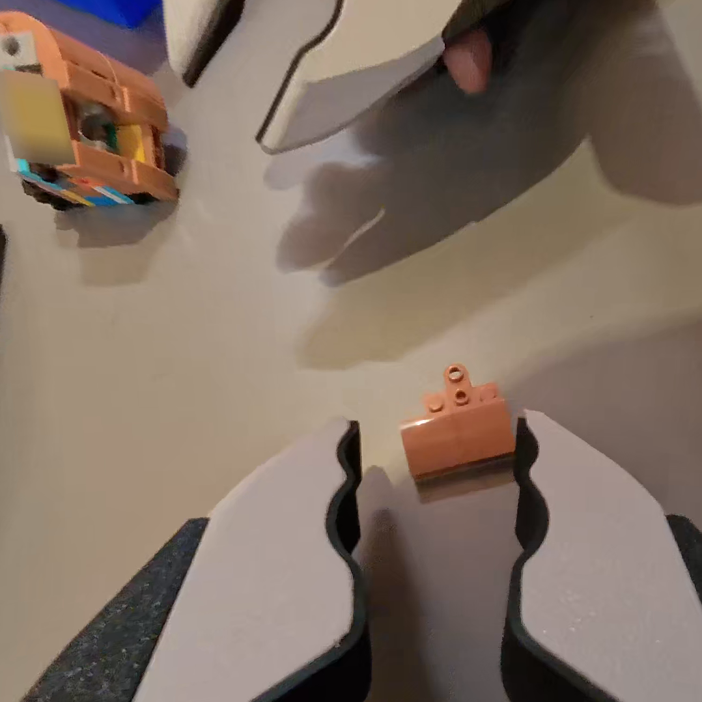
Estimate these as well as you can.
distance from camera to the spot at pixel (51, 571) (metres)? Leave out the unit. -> 0.172
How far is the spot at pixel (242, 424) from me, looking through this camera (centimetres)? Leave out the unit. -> 18.2
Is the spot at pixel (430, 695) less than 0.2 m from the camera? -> Yes
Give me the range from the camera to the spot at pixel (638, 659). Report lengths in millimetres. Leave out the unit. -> 56
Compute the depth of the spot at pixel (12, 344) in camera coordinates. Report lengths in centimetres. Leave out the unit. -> 21.9
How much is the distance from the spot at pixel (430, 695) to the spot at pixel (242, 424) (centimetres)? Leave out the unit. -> 10.4
